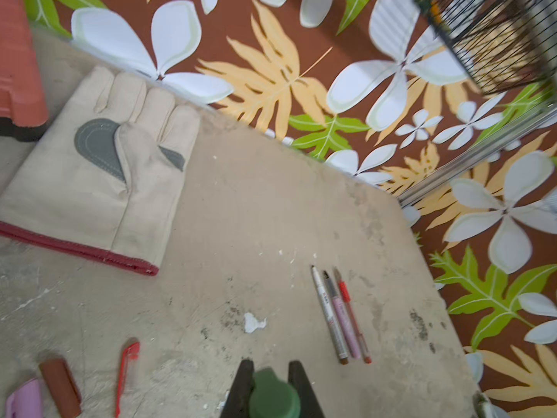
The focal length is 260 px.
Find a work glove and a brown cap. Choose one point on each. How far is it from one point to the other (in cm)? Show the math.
Work glove: at (102, 173), depth ≈ 26.4 cm
Brown cap: at (59, 395), depth ≈ 17.8 cm
Offset across the image ≈ 16.2 cm
Depth offset = 26.4 − 17.8 = 8.6 cm
Distance = √(offset across the image² + depth offset²) = √(16.2² + 8.6²) = 18.3 cm
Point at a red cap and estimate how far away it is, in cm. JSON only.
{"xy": [127, 374], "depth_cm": 21.2}
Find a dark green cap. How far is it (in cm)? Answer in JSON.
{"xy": [274, 405], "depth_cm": 6.3}
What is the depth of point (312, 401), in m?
0.074
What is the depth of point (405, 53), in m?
0.445
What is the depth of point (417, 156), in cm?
67.5
